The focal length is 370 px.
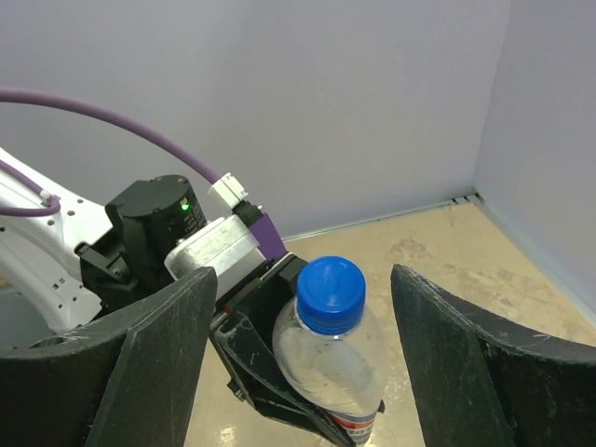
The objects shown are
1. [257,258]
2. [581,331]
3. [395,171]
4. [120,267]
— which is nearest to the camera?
[257,258]

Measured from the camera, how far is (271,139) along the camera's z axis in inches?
28.53

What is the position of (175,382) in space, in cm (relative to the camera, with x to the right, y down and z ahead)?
(-3.8, 4.4, 10.5)

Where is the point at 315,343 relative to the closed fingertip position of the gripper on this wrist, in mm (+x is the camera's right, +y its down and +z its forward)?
(6, 40, 35)

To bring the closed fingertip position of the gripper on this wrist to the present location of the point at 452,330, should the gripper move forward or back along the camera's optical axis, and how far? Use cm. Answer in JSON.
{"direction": "back", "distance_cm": 6.1}

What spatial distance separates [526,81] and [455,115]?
14.4 cm

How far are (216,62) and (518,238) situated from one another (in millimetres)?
665

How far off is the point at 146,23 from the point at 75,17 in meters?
0.100

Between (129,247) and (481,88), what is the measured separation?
0.745 meters

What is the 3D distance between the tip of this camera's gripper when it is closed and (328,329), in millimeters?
27

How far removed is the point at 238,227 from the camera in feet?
0.674

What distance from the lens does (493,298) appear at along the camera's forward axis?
2.060ft

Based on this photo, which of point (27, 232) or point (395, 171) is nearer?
point (27, 232)

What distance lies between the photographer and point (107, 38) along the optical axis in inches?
22.47

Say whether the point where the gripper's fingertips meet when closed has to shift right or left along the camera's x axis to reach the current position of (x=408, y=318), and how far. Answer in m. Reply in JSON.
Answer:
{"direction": "right", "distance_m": 0.036}

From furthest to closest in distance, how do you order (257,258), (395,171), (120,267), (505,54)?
(395,171) > (505,54) > (120,267) > (257,258)

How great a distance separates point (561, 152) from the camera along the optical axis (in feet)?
2.006

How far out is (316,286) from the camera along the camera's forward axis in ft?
0.508

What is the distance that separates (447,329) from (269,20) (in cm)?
63.3

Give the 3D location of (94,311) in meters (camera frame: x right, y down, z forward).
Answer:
(-0.292, 0.114, 0.502)

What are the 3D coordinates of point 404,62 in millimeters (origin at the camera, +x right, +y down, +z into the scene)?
(186, -312, 682)

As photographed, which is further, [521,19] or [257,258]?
[521,19]

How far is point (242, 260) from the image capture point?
8.25 inches

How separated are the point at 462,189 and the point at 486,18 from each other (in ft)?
1.234

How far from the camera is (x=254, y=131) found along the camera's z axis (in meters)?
0.709

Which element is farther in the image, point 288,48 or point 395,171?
point 395,171

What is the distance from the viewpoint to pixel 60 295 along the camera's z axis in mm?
468
